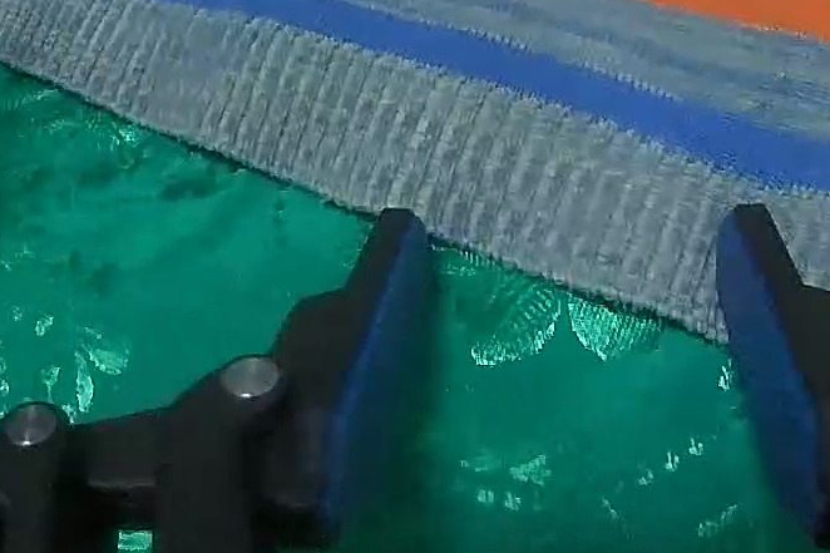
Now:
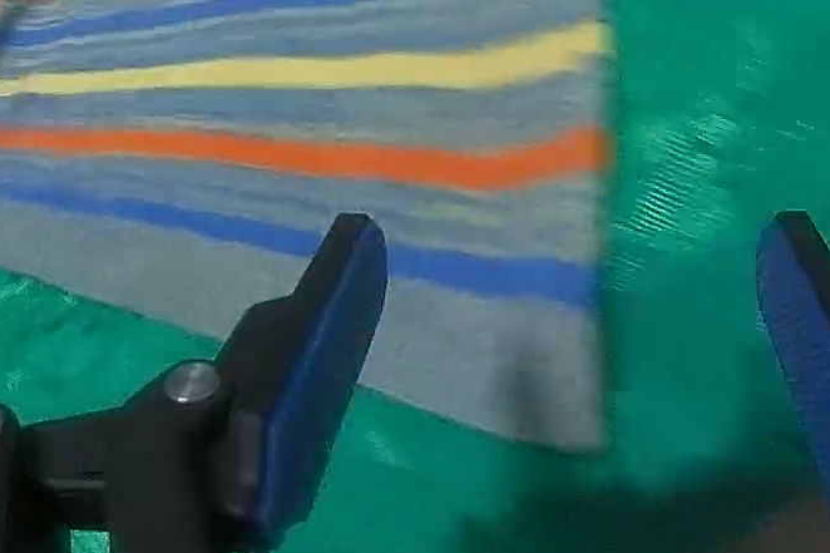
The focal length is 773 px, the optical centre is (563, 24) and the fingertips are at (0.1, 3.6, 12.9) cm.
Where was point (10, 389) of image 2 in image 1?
[17, 267]
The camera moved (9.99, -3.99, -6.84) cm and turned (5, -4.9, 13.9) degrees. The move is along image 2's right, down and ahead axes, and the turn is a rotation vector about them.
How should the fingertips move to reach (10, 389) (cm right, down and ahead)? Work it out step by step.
Match in image 1: (17, 267)
Lens distortion: too large to triangulate
Estimated depth ~ 19.2 cm
Right of the camera ~ -19.0 cm
Down from the camera ~ 12.5 cm
From the fingertips = (right, down, depth) - fingertips = (-19.0, 12.5, 19.2) - (0.1, 3.6, 12.9) = (-19.1, 8.9, 6.3) cm
Is that point where the fingertips would close? no
